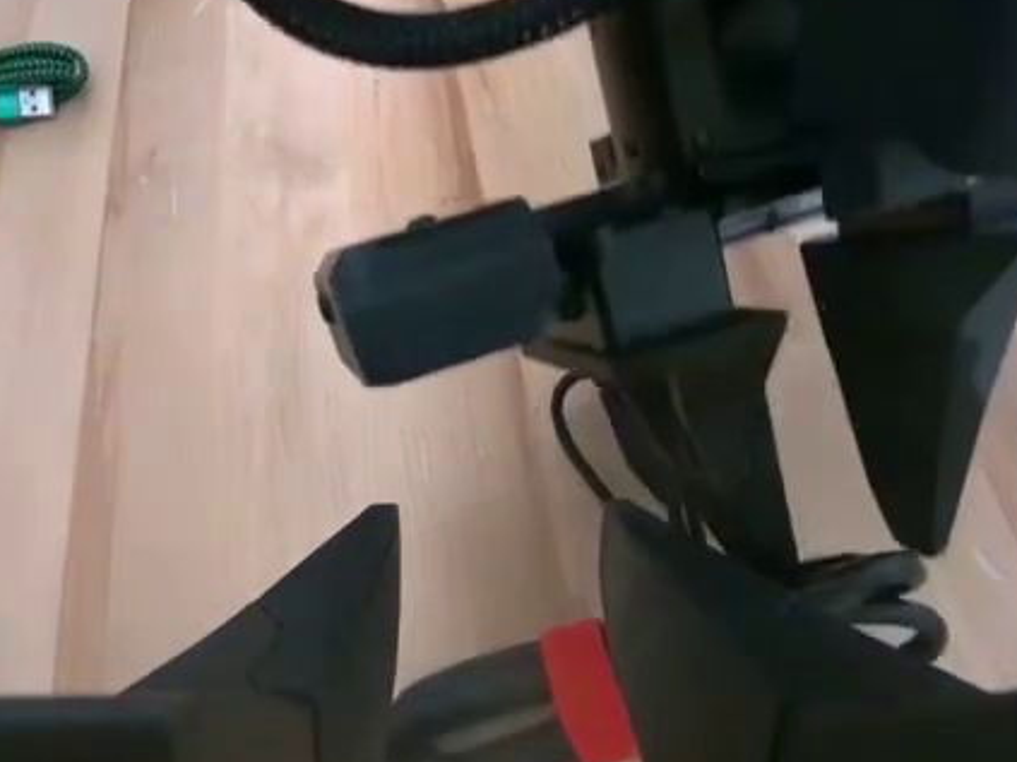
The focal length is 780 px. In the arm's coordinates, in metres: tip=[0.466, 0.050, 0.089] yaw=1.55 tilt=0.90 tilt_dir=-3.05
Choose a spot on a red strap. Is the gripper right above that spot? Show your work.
Red strap: pixel (585, 688)
Where the gripper would land: (526, 654)
Error right in the image ≈ 0.012 m
Error up in the image ≈ -0.009 m
Image right, in the arm's axes = (cos(yaw), sin(yaw)) = (cos(1.55), sin(1.55)) = (0.021, 1.000)
Image up, in the arm's axes = (-sin(yaw), cos(yaw)) = (-1.000, 0.021)
Move = error right × image right + error up × image up = 0.012 × (0.021, 1.000) + (-0.009) × (-1.000, 0.021) = (0.009, 0.012) m
Target = tip + move = (0.466, 0.050) + (0.009, 0.012) = (0.475, 0.062) m
Length of the move = √(0.009² + 0.012²) = 0.015 m
Lined up (within 0.02 m)? 0.015 < 0.02, so yes
